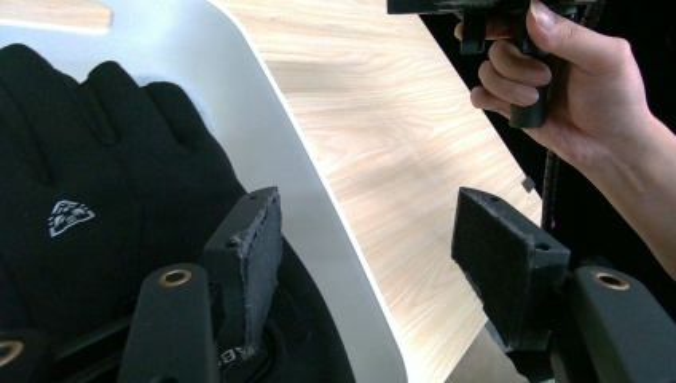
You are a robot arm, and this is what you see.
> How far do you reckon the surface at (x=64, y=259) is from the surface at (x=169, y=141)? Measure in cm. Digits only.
6.2
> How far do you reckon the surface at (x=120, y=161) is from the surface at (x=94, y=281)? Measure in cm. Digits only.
5.0
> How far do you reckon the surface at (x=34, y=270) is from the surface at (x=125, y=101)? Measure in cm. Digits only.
7.9
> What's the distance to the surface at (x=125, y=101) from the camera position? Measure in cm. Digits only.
15.7
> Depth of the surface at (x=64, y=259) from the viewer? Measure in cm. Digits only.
12.3
